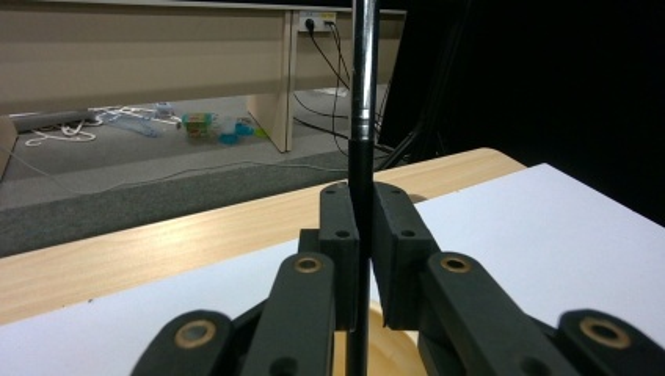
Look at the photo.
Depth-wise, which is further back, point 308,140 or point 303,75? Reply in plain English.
Point 308,140 is the more distant one.

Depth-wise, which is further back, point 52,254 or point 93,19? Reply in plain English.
Point 93,19 is the more distant one.

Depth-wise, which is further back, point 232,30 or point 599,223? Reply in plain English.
Point 232,30 is the more distant one.

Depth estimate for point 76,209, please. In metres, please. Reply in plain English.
Estimated at 1.27 metres.

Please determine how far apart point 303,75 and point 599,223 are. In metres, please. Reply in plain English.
It's about 1.29 metres.

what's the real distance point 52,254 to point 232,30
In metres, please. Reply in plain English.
About 1.16 metres, straight-line.

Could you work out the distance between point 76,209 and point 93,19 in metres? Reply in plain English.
Around 0.68 metres, point to point.

